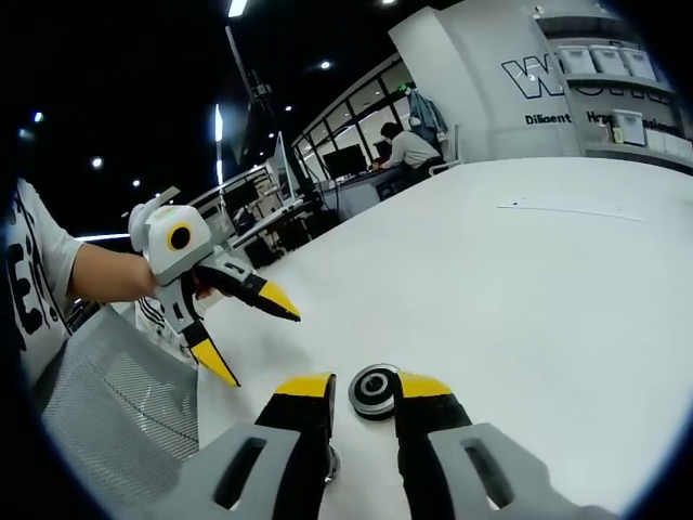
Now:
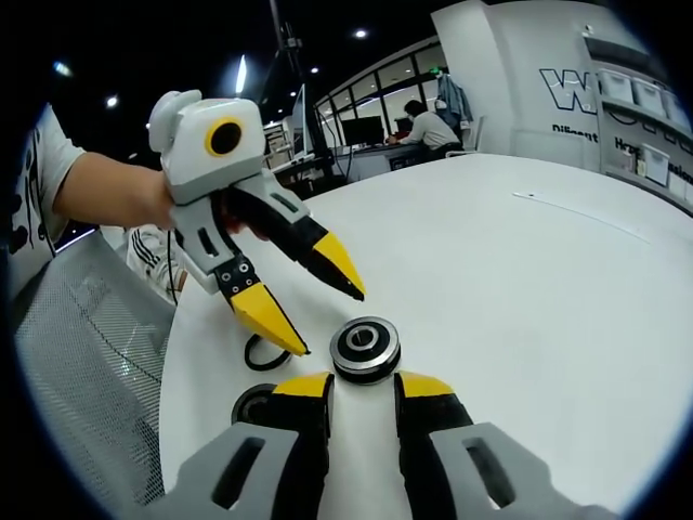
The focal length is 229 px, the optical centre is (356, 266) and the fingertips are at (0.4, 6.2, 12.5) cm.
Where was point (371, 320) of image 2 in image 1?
[380, 366]
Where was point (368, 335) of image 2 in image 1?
[379, 381]
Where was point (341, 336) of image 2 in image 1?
[356, 384]
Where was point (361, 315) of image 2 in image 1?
[370, 363]
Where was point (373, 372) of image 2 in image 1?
[384, 412]
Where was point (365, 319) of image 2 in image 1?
[375, 366]
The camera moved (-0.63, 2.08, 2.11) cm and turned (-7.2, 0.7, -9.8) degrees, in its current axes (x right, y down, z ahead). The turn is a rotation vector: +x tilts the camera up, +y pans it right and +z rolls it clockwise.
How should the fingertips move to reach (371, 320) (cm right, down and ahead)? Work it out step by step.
In image 1: (380, 366)
Lens distortion: too large to triangulate
Estimated depth ~ 14.2 cm
Right of the camera = (x - centre x) * depth / focal length = (371 - 356) * 14.2 / 229 = 0.9 cm
Down from the camera = (y - centre y) * depth / focal length = (320 - 266) * 14.2 / 229 = 3.3 cm
Offset = (right, down, depth) - fingertips = (0.9, 3.3, 14.2) - (0.4, 6.2, 12.5) = (0.5, -2.9, 1.7) cm
Is that point where the fingertips would close? no
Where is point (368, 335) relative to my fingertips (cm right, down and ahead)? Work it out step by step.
In image 1: (379, 381)
Lens distortion: too large to triangulate
Estimated depth ~ 13.2 cm
Right of the camera = (x - centre x) * depth / focal length = (368 - 356) * 13.2 / 229 = 0.7 cm
Down from the camera = (y - centre y) * depth / focal length = (335 - 266) * 13.2 / 229 = 4.0 cm
Offset = (right, down, depth) - fingertips = (0.7, 4.0, 13.2) - (0.4, 6.2, 12.5) = (0.3, -2.2, 0.7) cm
Is that point where the fingertips would close? no
